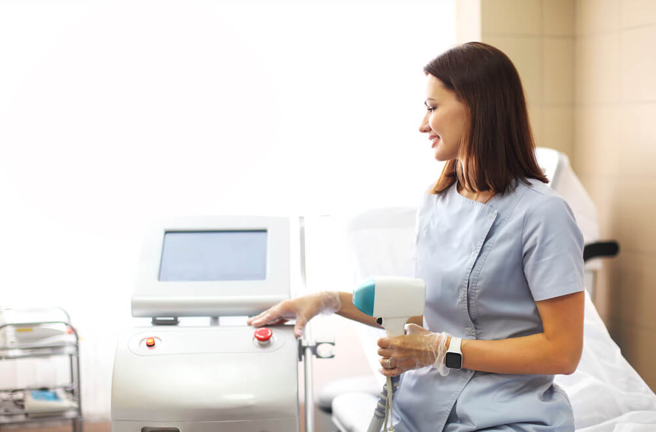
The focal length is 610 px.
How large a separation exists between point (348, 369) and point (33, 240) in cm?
135

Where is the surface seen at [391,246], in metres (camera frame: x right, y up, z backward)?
(0.20, -0.10, -1.94)

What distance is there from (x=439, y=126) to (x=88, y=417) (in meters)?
1.96

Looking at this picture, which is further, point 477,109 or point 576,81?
point 576,81

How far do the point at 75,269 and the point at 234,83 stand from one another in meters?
0.95

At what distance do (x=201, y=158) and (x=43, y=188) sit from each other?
23.8 inches

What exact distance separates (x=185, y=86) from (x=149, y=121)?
7.6 inches

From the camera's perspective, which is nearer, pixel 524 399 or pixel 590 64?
pixel 524 399

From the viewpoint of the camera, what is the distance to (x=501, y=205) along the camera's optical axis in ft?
3.82

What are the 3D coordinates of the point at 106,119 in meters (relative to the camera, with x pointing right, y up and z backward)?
(-0.85, 0.37, -2.35)

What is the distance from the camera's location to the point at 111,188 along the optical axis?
2365 mm

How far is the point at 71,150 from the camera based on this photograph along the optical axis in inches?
92.4

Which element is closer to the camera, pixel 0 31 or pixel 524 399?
pixel 524 399

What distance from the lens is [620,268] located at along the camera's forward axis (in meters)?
2.50

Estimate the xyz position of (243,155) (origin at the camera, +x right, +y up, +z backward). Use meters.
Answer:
(-0.34, 0.24, -2.44)

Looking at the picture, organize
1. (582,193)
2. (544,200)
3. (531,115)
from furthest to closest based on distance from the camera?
(531,115) → (582,193) → (544,200)

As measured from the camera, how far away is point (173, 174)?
2.40m

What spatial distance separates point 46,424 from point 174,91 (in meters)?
1.43

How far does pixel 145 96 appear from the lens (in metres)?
2.37

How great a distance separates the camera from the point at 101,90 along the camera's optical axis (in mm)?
2348

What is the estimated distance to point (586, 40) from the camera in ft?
8.46

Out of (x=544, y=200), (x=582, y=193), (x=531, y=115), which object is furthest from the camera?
(x=531, y=115)

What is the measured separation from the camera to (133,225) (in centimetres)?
239
